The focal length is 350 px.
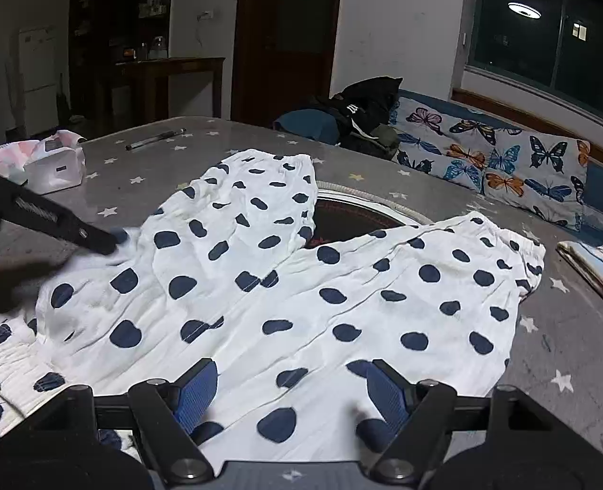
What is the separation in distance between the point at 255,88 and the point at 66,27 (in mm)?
3261

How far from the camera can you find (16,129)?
3.279 meters

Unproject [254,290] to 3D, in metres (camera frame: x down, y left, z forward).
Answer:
(0.033, 0.035, 0.260)

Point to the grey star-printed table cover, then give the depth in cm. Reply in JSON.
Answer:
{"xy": [577, 355], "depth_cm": 23.4}

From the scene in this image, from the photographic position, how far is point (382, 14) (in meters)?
1.833

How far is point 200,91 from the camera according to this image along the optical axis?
2793 mm

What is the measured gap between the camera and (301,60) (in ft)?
7.714

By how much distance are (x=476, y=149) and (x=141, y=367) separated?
1.885 m

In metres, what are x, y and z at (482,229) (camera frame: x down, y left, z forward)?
(-0.023, -0.222, 0.395)

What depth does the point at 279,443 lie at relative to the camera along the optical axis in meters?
0.152

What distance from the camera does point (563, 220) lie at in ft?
4.750

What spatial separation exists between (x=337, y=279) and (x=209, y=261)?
10.6 centimetres

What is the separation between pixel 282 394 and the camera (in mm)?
181

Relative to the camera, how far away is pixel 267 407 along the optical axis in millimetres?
172

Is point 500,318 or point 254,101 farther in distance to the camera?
point 254,101

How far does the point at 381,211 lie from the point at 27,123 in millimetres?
4653

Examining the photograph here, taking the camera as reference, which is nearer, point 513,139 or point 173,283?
point 173,283

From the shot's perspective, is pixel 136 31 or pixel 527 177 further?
pixel 136 31
